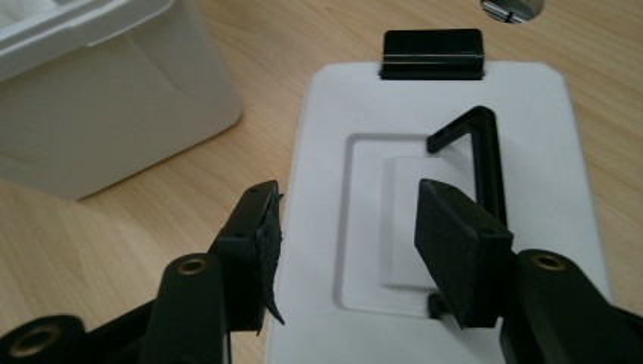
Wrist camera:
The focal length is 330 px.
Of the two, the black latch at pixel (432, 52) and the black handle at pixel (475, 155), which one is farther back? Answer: black latch
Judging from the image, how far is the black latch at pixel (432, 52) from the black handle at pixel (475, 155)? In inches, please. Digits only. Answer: 3.8
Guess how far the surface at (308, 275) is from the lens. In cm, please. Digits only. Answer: 19.5
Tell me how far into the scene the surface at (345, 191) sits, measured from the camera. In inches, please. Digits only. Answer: 8.3
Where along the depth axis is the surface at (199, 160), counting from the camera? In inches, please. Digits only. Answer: 10.2
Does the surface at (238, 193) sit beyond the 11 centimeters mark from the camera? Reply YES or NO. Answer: YES.
